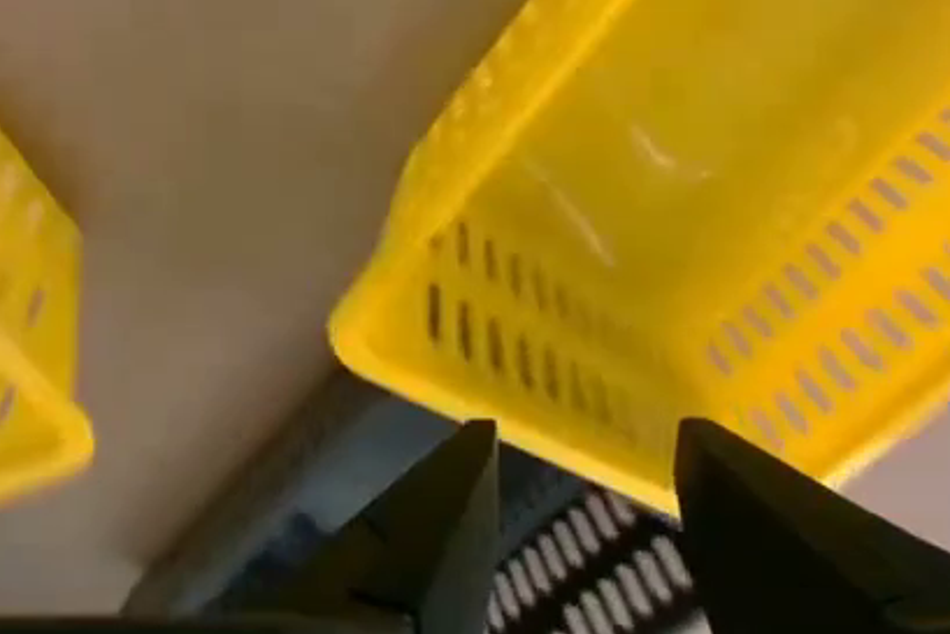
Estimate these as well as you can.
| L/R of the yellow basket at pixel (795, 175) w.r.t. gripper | right |
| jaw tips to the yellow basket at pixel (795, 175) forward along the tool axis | 8.7 cm |
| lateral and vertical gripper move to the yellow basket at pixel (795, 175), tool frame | right: 5.1 cm, up: 2.9 cm |
